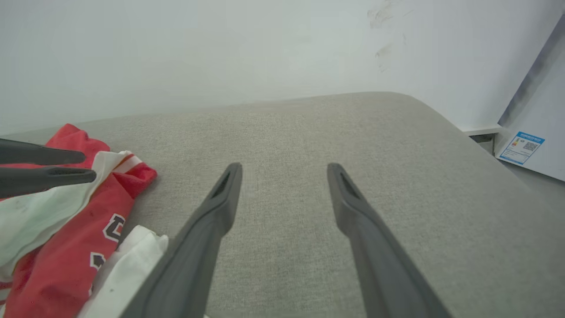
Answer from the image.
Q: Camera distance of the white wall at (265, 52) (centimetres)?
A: 54 centimetres
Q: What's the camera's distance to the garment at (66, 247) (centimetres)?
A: 15 centimetres
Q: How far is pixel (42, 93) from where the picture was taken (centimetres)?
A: 54 centimetres
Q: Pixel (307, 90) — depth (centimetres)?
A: 61 centimetres
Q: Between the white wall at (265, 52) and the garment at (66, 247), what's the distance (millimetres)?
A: 520 millimetres
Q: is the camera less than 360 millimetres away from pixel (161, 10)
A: no
